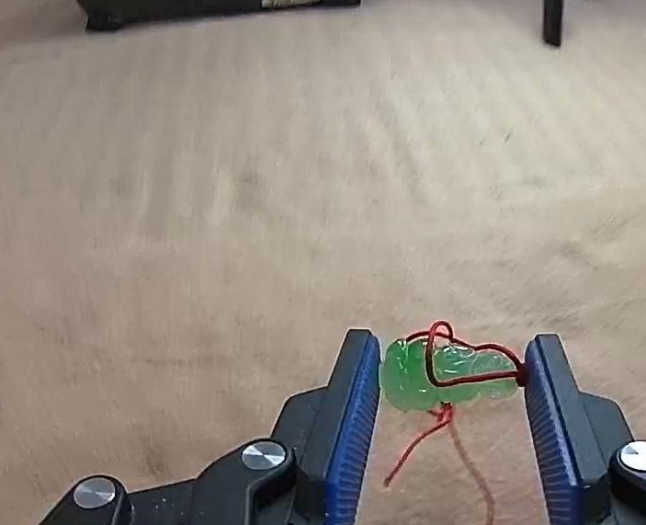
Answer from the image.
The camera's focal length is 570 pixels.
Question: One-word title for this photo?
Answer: Grasp

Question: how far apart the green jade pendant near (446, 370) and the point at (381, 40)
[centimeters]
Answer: 31.4

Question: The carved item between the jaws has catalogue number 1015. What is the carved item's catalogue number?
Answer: 1015

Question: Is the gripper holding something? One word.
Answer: Yes

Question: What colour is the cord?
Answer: Red

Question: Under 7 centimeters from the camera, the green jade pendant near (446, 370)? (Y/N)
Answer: N

